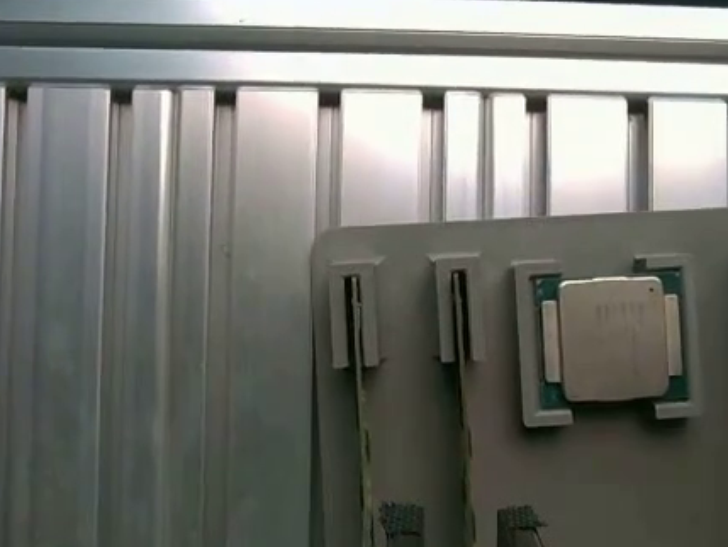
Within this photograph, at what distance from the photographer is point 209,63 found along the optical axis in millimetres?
264

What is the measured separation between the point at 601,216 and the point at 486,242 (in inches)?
1.76

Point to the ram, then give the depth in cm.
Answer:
(467,449), 23.6 cm

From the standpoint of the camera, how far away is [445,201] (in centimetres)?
25.5

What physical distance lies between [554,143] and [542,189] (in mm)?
18

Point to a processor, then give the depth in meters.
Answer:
(615,342), 0.227 meters

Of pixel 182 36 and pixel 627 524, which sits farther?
pixel 182 36

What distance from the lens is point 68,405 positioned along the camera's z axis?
0.859 feet

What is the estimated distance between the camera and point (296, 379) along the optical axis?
0.256 m

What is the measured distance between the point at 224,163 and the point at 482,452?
0.147 metres

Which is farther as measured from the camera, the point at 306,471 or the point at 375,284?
the point at 306,471

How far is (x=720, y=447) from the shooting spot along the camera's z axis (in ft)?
0.775

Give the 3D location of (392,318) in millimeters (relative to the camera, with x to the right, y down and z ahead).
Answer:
(11, 17, 247)

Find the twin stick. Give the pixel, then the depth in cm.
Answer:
(362, 437), 22.3 cm

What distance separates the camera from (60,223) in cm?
26.6

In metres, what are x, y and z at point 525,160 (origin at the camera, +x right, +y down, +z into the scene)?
(0.063, -0.044, 0.256)

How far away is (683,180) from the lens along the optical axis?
24.9 cm

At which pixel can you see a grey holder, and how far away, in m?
(599, 486), 0.238 m

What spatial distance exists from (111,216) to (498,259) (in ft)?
0.487

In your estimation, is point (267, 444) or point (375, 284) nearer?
point (375, 284)

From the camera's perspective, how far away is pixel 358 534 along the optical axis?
9.64 inches
